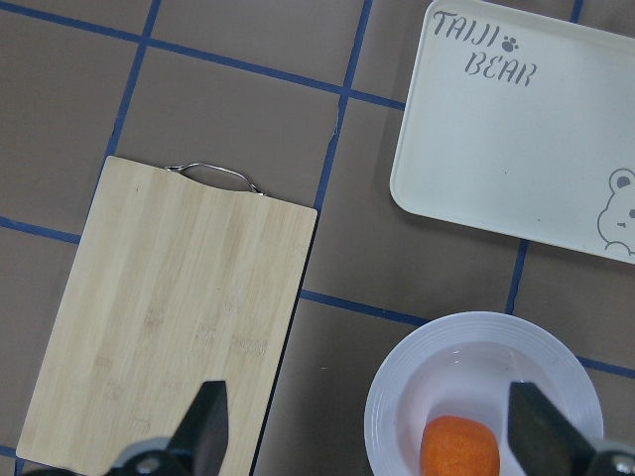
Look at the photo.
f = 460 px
camera to pixel 372,304 distance pls
Tell me briefly.
=> About 52.0 cm.
is the camera less than 40 cm away from pixel 146,305
Reply YES or NO.
=> NO
What's the distance to pixel 16,250 from the camera position? Tell me briefly.
=> Depth: 50.7 cm.
Say the depth of pixel 168,155. Tell me briefly.
=> That's 52.2 cm.
